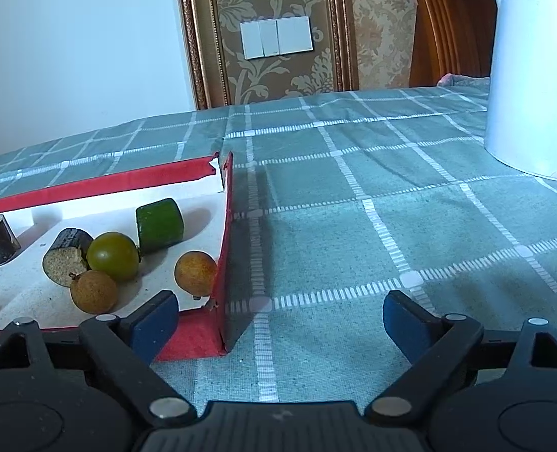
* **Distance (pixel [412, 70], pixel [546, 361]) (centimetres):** 109.2
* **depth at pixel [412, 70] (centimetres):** 99.4
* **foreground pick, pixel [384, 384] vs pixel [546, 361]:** pixel [546, 361]
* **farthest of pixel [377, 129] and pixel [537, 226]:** pixel [377, 129]
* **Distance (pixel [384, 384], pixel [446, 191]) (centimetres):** 19.6
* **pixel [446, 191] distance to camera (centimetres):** 29.8
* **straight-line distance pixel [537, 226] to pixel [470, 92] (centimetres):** 44.6
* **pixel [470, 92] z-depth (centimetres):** 58.5
